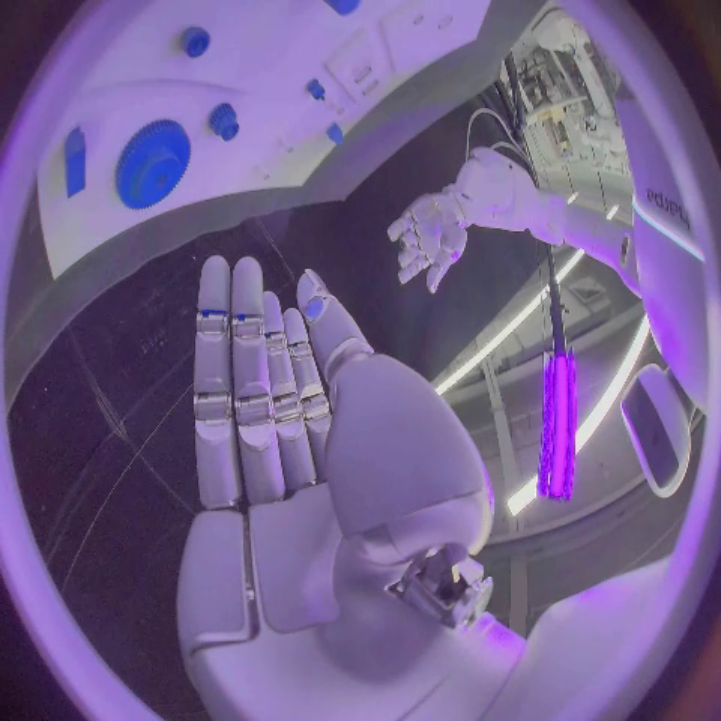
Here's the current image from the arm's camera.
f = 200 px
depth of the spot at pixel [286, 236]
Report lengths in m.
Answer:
0.909 m
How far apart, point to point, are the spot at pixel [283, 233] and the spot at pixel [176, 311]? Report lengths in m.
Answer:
0.587 m
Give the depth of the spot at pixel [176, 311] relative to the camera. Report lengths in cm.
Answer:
52.6 cm
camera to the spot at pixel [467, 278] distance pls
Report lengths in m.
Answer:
1.107 m
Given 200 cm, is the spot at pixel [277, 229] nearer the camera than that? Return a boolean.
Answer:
True
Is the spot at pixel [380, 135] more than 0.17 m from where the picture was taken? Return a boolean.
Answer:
True
